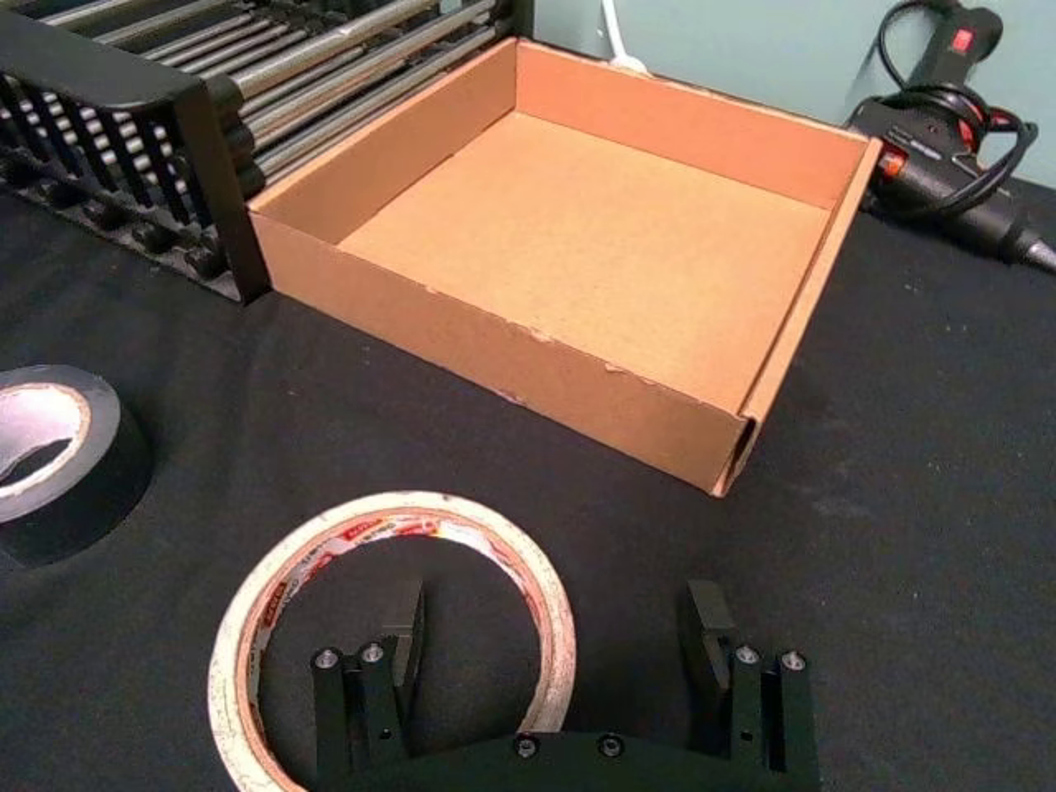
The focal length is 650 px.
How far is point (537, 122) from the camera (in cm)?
37.0
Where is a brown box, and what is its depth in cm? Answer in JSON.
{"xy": [497, 353], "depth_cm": 22.0}
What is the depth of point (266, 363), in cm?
24.3
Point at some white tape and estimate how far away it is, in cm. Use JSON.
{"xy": [398, 520], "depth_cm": 19.7}
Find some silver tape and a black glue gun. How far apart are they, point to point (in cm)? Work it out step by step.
Silver tape: at (91, 479), depth ≈ 18.2 cm
Black glue gun: at (949, 149), depth ≈ 29.7 cm
Offset across the image ≈ 34.7 cm
Depth offset = 29.7 − 18.2 = 11.5 cm
Straight-line distance = √(offset across the image² + depth offset²) = √(34.7² + 11.5²) = 36.6 cm
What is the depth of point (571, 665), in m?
0.168
